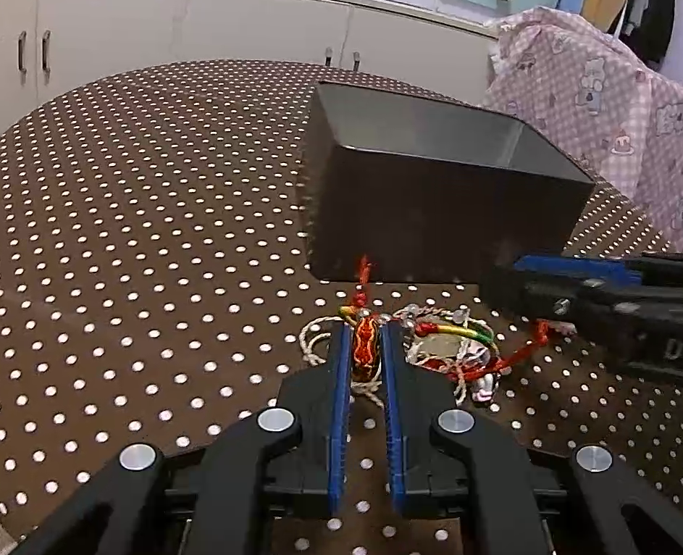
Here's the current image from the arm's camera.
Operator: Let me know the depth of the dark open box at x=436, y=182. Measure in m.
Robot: 0.18
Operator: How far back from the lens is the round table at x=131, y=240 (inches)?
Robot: 8
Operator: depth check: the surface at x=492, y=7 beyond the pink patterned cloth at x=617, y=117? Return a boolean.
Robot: True
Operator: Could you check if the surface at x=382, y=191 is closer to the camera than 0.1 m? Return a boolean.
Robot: False
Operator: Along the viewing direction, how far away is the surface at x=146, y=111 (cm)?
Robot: 31
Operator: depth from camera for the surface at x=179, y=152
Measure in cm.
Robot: 27
